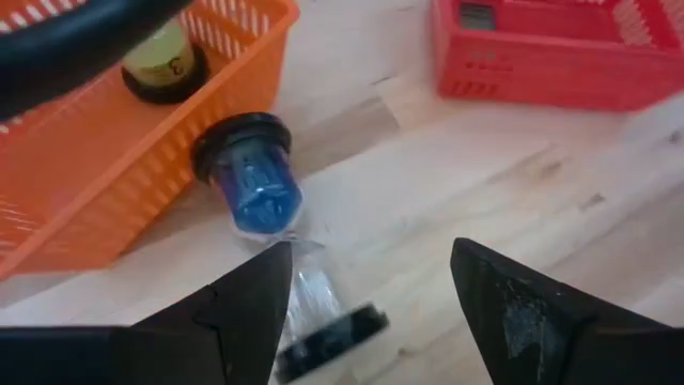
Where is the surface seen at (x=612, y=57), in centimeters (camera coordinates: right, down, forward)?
(12.5, -6.4, 15.9)

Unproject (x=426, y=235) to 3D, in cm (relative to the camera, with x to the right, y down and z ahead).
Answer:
(4.1, 2.0, 17.3)

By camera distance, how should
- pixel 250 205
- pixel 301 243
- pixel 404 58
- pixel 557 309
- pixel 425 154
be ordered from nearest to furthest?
1. pixel 557 309
2. pixel 250 205
3. pixel 301 243
4. pixel 425 154
5. pixel 404 58

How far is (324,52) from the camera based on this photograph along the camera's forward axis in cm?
21.4

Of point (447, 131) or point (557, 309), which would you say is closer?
point (557, 309)

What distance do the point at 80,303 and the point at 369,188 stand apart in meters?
0.141

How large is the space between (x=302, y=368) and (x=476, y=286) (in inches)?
3.52

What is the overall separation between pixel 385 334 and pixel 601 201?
0.139 m

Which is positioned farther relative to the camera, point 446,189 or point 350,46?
point 350,46

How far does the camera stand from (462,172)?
0.188m

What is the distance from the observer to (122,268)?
0.156 metres

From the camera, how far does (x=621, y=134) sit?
0.206m

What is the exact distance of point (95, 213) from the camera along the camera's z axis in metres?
0.124

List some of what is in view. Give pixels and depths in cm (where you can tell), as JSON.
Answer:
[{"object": "yellowish timer", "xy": [160, 64], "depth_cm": 17.4}, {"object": "orange basket", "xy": [87, 183]}, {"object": "blue sand timer", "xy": [257, 193], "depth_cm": 14.1}]

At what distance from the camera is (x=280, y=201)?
0.146 metres

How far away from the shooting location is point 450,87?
19.2 centimetres

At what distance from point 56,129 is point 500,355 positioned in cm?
22.4

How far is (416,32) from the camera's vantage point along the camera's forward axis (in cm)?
22.6
